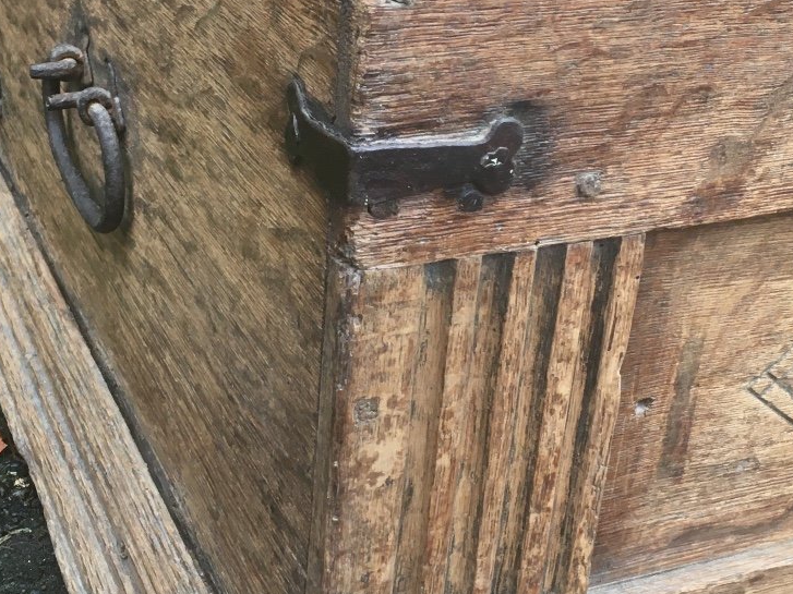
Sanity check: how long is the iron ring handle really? 119 millimeters
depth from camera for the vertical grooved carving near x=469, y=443 1104 millimeters
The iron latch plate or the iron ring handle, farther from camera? the iron ring handle
